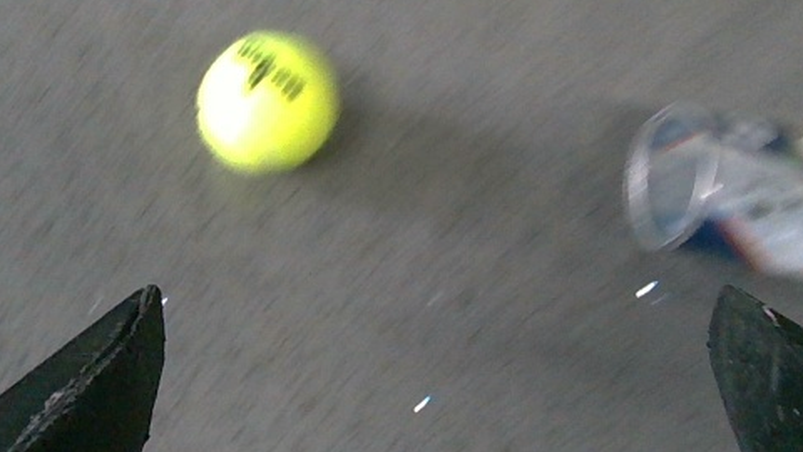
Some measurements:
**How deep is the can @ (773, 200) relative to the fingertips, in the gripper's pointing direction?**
Measured along the approach axis, the fingertips are short of the can @ (773, 200) by 20.0 cm.

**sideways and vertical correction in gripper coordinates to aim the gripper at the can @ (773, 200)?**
The sideways and vertical offset from the gripper's axis to the can @ (773, 200) is 19.1 cm to the right and 10.6 cm down.

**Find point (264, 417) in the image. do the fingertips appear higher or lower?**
In the image, the fingertips appear higher than point (264, 417).

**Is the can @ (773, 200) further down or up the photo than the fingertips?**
In the photo, the can @ (773, 200) appears further up.

